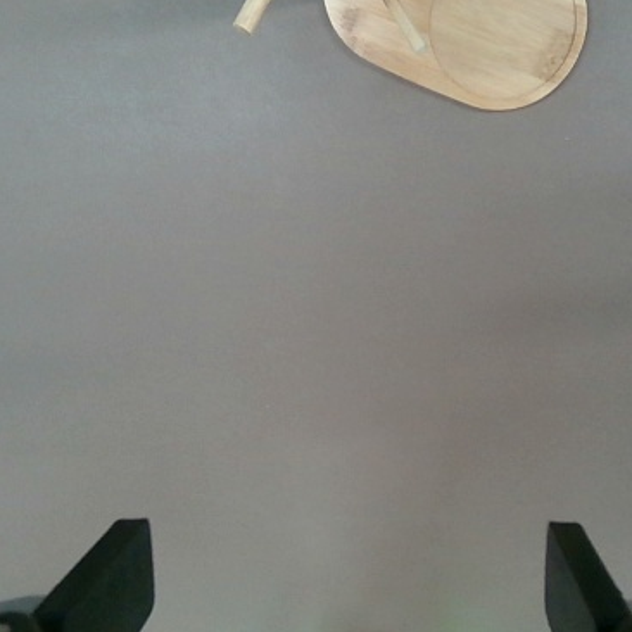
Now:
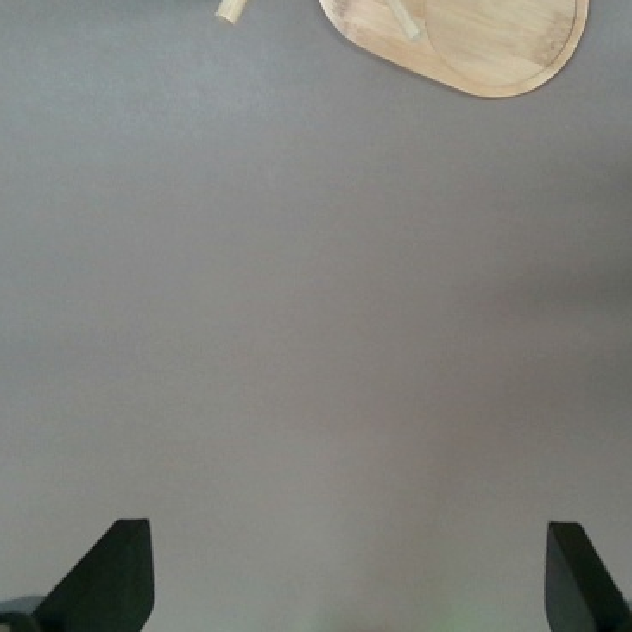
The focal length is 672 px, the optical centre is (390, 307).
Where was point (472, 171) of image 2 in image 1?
[475, 181]
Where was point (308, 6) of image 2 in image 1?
[317, 21]
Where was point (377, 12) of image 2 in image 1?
[384, 28]
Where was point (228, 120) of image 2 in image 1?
[239, 130]
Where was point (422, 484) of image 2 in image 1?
[424, 489]
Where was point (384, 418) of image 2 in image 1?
[387, 423]
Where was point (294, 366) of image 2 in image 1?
[300, 371]
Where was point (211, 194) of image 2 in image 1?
[221, 202]
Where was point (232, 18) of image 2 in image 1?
[249, 28]
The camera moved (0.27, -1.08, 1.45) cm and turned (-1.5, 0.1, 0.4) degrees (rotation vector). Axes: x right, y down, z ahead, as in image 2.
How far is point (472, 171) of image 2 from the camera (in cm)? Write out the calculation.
Same point in image 1: (475, 181)
Lens distortion: small
Without the rotation = (475, 181) rotated by (1.5, -0.1, -0.4) degrees = (473, 162)
Shift in y = 162 - 171 = -9 px, too small to triangulate
Depth ≈ 56.9 cm
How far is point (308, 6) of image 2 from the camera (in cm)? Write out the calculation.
Same point in image 1: (317, 21)
Lens distortion: small
Without the rotation = (317, 21) rotated by (1.5, -0.1, -0.4) degrees = (313, 0)
Shift in y = 0 - 6 = -6 px, too small to triangulate
Depth ≈ 53.6 cm
